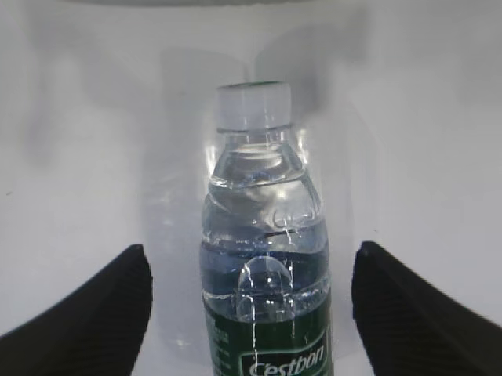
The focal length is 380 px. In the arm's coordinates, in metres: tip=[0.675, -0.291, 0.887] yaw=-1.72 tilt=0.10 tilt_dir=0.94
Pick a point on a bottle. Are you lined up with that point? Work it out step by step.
Bottle: pixel (267, 258)
Going straight down, the gripper lands at: (254, 206)
Offset right in the picture ≈ 0.006 m
Offset up in the picture ≈ -0.021 m
Picture right, in the arm's axes = (cos(yaw), sin(yaw)) = (cos(-1.72), sin(-1.72)) = (-0.149, -0.989)
Picture up, in the arm's axes = (-sin(yaw), cos(yaw)) = (0.989, -0.149)
Move = offset right * picture right + offset up * picture up = 0.006 * (-0.149, -0.989) + (-0.021) * (0.989, -0.149) = (-0.022, -0.003) m
Target = tip + move = (0.675, -0.291) + (-0.022, -0.003) = (0.653, -0.294) m
Distance to move = sqrt((-0.022)^2 + (-0.003)^2) = 0.022 m
Lined up (within 0.02 m)? 0.022 >= 0.02, so no
